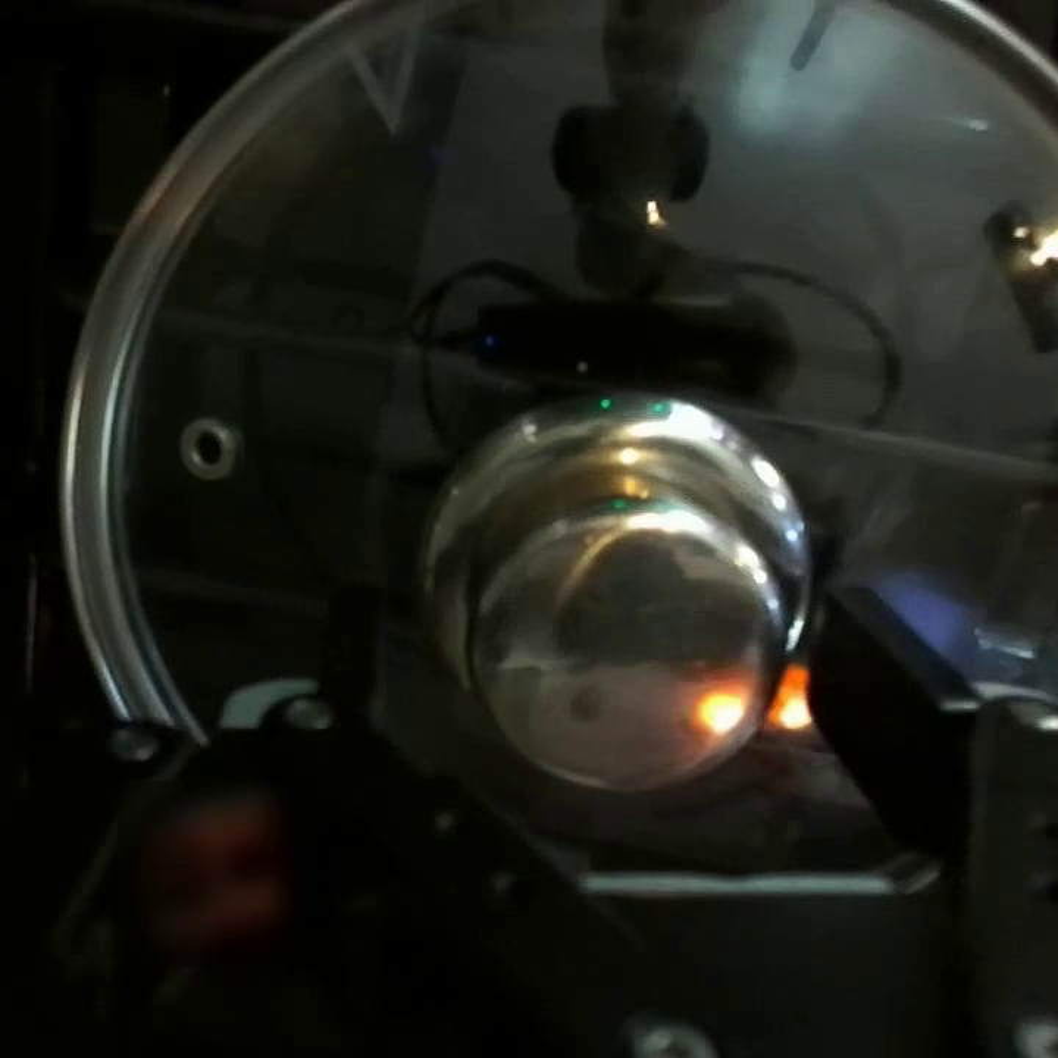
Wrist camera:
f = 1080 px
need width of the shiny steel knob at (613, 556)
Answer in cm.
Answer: 5.8 cm
